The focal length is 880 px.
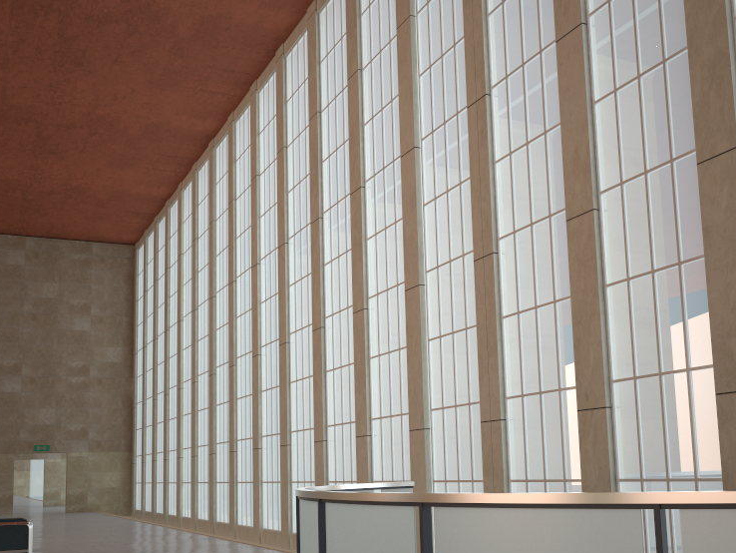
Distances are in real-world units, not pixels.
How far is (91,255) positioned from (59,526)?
23655 mm

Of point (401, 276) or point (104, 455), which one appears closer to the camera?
point (401, 276)

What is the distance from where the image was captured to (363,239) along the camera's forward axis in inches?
981

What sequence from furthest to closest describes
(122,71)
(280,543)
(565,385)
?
(122,71)
(280,543)
(565,385)

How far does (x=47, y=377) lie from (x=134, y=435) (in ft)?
21.0

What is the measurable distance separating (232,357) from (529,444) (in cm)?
2114

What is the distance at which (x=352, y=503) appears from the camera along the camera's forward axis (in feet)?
29.8

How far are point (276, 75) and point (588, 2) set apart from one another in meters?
18.3

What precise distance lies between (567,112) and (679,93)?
8.96 ft

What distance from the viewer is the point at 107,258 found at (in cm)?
5884

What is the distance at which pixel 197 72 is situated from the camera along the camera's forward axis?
34.9 meters

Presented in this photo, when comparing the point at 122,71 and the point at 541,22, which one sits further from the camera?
the point at 122,71

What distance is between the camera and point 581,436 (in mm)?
15364

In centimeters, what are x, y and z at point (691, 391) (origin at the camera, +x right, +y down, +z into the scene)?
(496, 176, 1326)

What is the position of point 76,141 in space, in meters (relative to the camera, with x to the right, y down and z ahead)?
(-13.32, -6.13, 41.52)

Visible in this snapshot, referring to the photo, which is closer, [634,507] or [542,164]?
[634,507]

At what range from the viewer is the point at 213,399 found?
1530 inches

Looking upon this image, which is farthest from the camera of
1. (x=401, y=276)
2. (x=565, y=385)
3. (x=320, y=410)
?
(x=320, y=410)

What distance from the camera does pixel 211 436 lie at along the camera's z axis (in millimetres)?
38705

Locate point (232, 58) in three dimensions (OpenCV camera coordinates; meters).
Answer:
(-5.01, -8.06, 33.79)

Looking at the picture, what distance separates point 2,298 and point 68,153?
1686 centimetres

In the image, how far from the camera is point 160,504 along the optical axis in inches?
1918

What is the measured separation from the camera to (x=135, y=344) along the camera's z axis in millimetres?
57672
